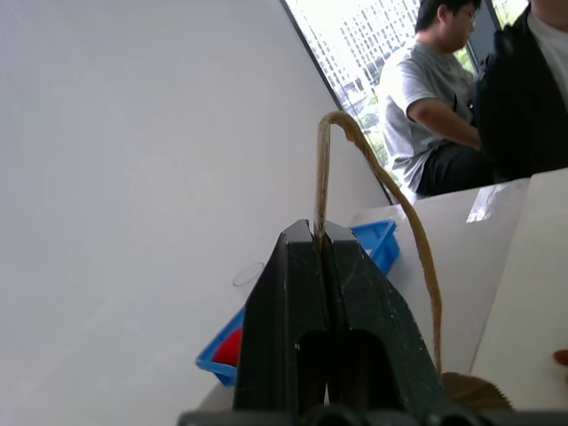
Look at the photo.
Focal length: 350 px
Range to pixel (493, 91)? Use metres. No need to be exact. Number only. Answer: 0.83
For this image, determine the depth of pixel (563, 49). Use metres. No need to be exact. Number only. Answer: 0.76
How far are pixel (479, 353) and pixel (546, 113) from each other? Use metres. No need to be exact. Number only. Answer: 0.69
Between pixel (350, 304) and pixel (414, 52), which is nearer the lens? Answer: pixel (350, 304)
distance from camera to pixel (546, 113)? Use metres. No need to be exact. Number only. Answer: 0.80
